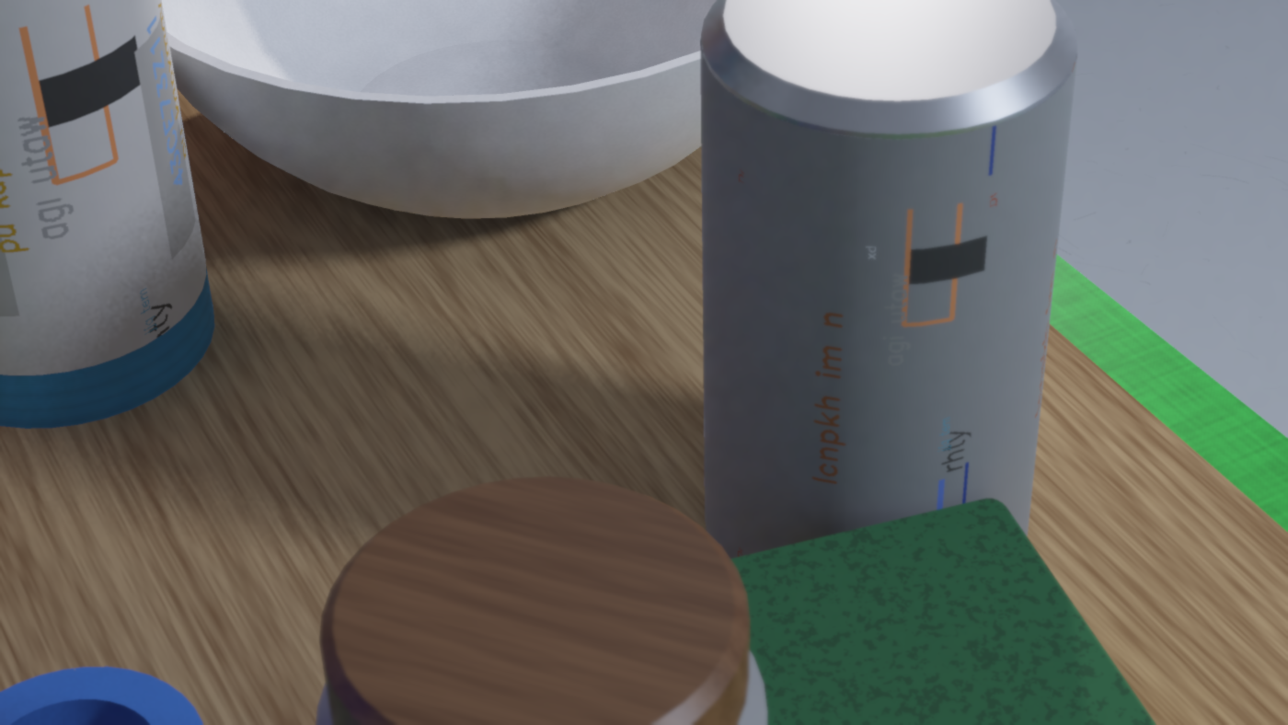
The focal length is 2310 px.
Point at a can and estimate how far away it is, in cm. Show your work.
Position in the image: (876, 257)
Edge pixels: (703, 279), (1053, 279)
Size in pixels = 1053 − 703 = 350 px
Real size ≈ 6.4 cm
Depth = focal length × real size / size in pixels = 2310 × 6.4 / 350 = 42.2 cm
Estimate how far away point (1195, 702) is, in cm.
43.9
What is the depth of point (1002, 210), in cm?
39.6
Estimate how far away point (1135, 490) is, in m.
0.49
